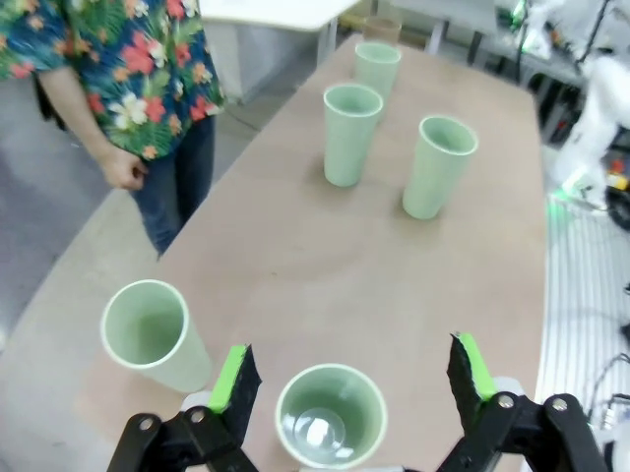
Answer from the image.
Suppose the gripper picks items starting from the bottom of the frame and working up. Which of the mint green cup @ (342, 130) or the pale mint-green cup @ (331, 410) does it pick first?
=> the pale mint-green cup
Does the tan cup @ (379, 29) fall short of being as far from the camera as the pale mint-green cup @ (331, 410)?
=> no
